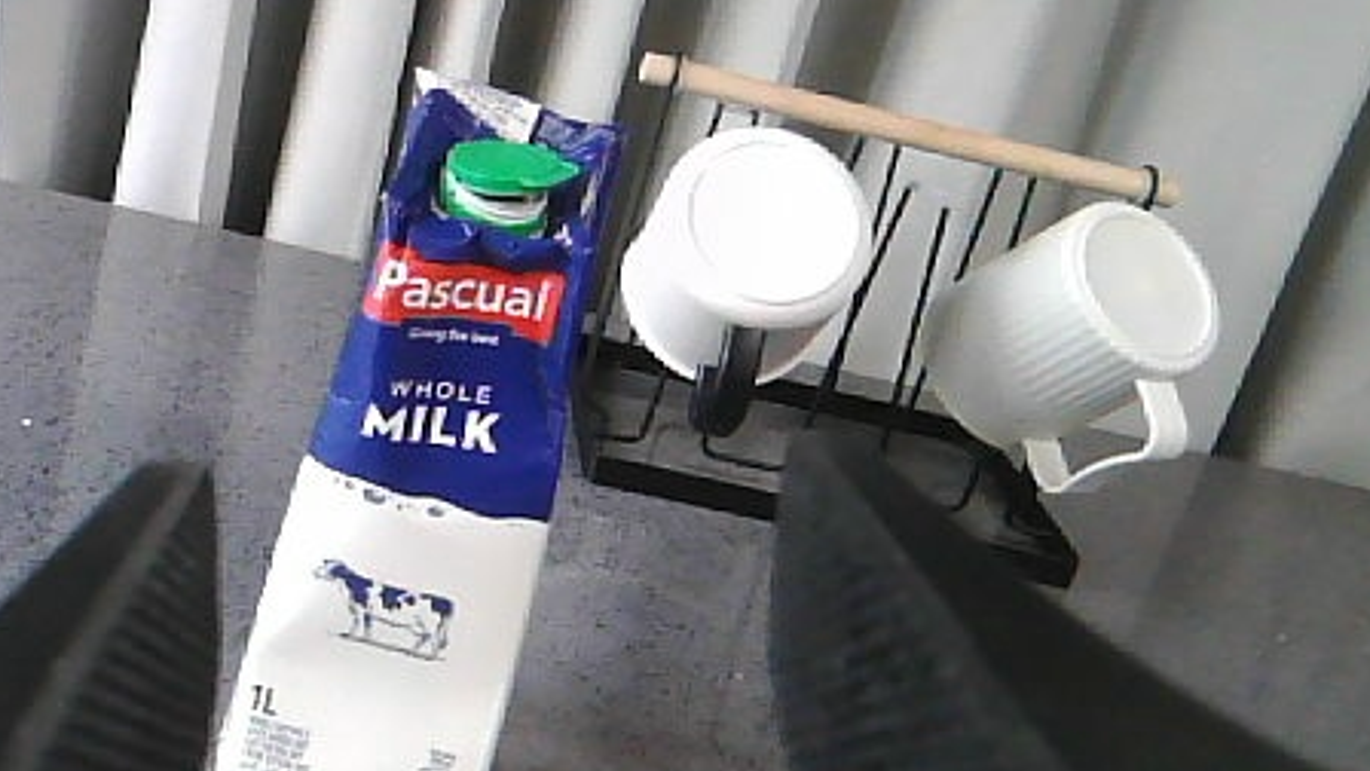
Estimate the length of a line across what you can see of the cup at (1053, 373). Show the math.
Real size ~ 11.9 cm
Edges: (963, 426), (1210, 284)
Size in pixels = sqrt((1210 - 963)**2 + (426 - 284)**2) = 285 px
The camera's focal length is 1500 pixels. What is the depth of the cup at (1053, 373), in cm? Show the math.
Depth = focal length * real size / size in pixels = 1500 * 11.9 / 285 = 62.6 cm
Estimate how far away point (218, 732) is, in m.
0.44
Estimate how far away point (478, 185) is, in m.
0.39
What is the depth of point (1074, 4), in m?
0.81
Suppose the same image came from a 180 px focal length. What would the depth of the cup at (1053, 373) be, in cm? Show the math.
Depth = focal length * real size / size in pixels = 180 * 11.9 / 285 = 7.5 cm
